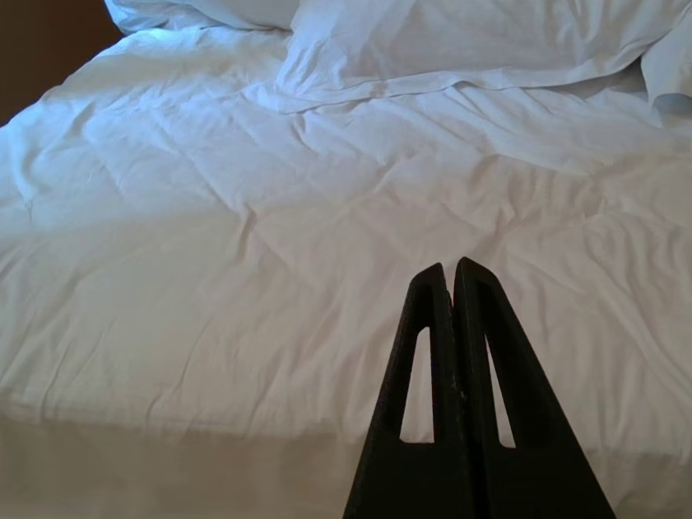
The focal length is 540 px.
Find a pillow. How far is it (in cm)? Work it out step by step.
Pixel: (374, 48)
Edges: (287, 55), (638, 55)
Apparent size = 638 − 287 = 351 px
Real size ≈ 62.3 cm
Distance from the camera = focal length × real size / apparent size = 540 × 62.3 / 351 = 95.8 cm
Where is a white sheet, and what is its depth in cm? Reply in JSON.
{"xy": [148, 266], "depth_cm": 62.0}
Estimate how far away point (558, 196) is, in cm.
71.0
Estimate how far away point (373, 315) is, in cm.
55.5
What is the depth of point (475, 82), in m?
0.957
